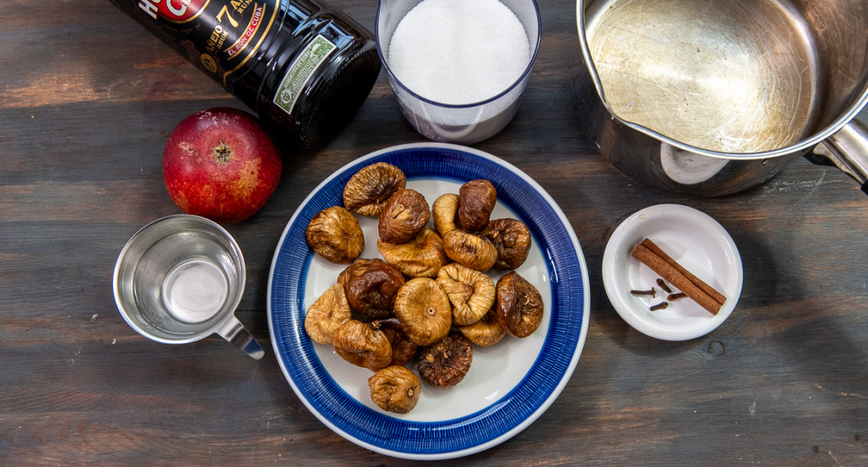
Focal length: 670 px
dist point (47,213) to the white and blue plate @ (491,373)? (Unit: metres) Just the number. 0.334
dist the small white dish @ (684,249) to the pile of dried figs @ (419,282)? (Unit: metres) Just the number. 0.186
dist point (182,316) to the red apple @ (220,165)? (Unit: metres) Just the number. 0.104
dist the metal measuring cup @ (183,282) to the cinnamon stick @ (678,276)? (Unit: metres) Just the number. 0.328
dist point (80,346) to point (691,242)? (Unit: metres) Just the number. 0.425
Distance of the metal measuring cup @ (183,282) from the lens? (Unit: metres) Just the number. 0.448
